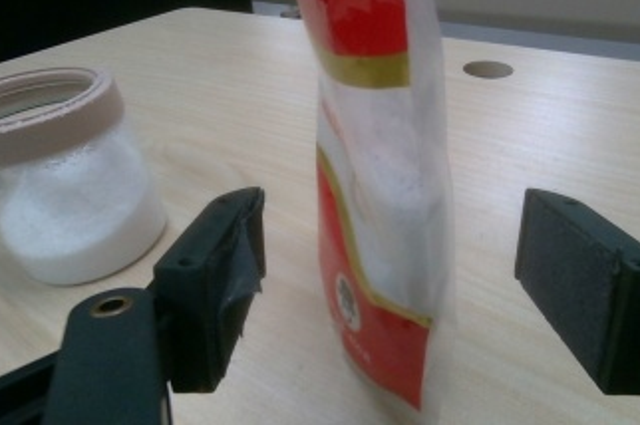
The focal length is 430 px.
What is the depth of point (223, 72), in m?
0.47
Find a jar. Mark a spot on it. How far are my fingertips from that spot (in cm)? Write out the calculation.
Where the fingertips would meet: at (385, 211), depth: about 11.2 cm
Jar: at (34, 145), depth: about 18.1 cm
Forward = object depth - fingertip depth = 18.1 - 11.2 = 6.9 cm
Right of the fingertips: about -14.3 cm
Down from the fingertips: about -2.4 cm
Straight-line distance = sqrt(forward^2 + right^2 + down^2) = sqrt(6.9^2 + (-14.3)^2 + (-2.4)^2) = 16.1 cm
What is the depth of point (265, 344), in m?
0.19
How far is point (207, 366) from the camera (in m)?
0.07
